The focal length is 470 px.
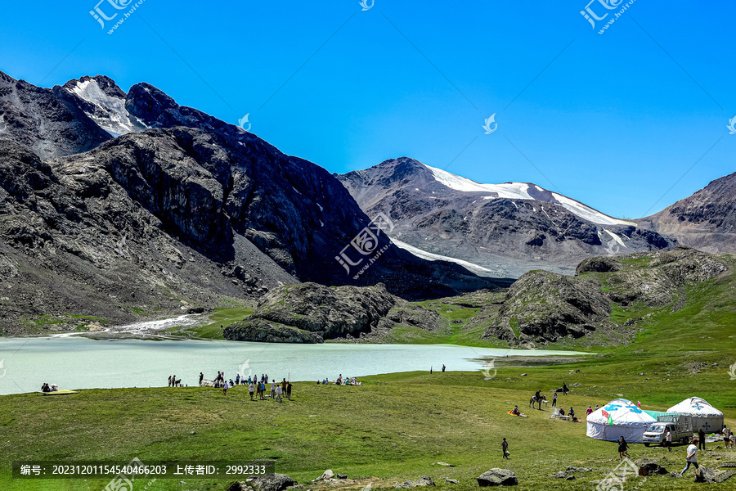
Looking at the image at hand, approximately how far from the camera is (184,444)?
3706 centimetres

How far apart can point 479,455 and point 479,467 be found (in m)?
5.56

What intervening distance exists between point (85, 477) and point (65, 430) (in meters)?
11.3

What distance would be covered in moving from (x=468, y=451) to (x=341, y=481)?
15.2 m

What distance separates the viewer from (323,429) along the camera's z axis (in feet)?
143

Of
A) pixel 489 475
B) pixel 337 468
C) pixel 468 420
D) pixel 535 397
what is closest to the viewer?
pixel 489 475

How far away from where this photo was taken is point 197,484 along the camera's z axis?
29.4 m

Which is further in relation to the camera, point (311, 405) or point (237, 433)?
point (311, 405)

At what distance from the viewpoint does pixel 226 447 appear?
36719mm

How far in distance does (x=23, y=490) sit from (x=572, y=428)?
164 feet

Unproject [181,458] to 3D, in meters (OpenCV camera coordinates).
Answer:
(-13.52, 15.48, 34.00)

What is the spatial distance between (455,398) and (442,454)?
91.4 ft

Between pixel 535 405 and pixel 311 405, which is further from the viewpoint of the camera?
pixel 535 405

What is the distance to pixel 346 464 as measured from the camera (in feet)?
114

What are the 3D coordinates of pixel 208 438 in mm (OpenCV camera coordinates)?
(-13306, 16028, 38938)

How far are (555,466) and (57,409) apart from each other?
45.9m

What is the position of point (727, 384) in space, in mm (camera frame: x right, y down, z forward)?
(56655, 21850, 73750)

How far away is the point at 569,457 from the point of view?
124 feet

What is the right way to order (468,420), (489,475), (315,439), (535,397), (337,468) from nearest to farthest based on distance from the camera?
(489,475) → (337,468) → (315,439) → (468,420) → (535,397)

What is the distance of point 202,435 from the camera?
130 feet

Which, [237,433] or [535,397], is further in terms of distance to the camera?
[535,397]

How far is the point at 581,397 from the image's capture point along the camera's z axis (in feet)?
245

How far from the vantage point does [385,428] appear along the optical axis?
45969mm
